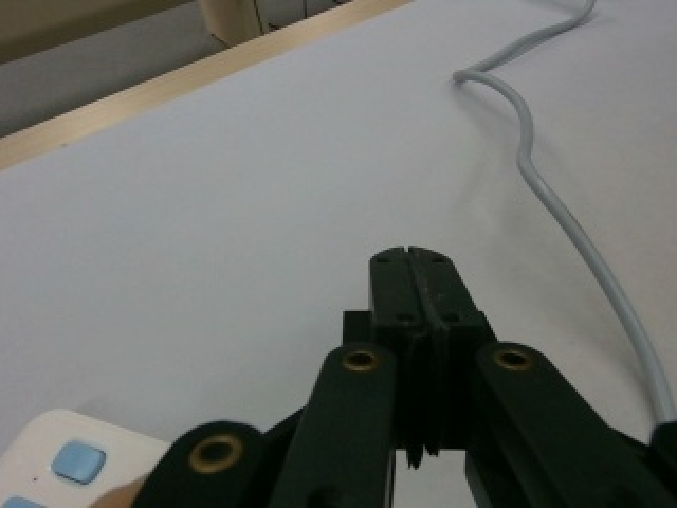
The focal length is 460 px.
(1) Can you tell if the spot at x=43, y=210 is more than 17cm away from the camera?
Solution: Yes.
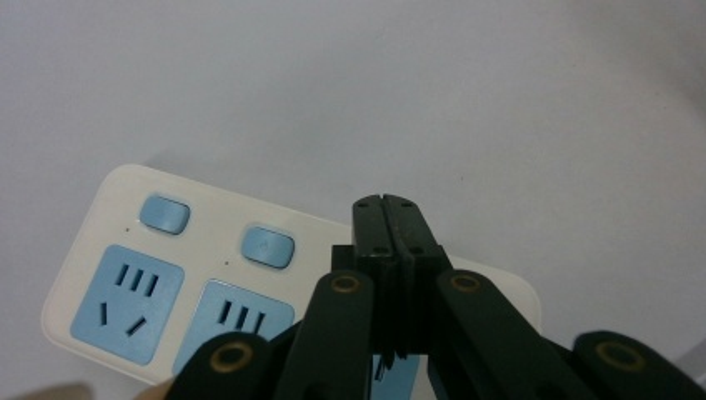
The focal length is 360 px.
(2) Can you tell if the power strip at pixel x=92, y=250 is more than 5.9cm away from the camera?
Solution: Yes.
